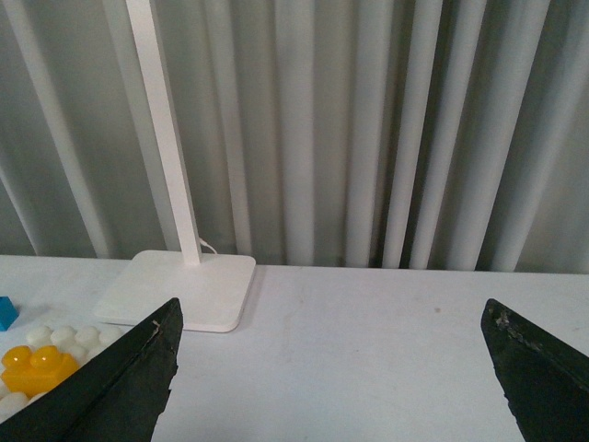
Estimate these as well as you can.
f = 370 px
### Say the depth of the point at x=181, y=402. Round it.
Around 39 centimetres.

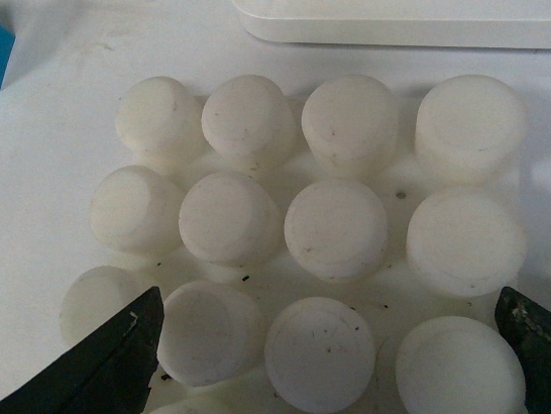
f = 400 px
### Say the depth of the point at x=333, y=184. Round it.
Around 10 centimetres.

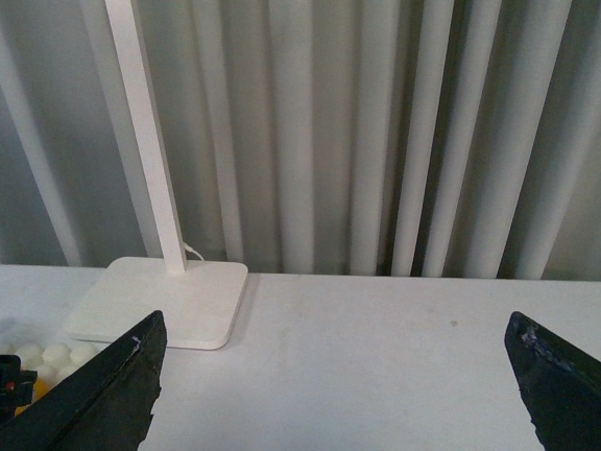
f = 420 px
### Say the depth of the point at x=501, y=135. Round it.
Around 51 centimetres.

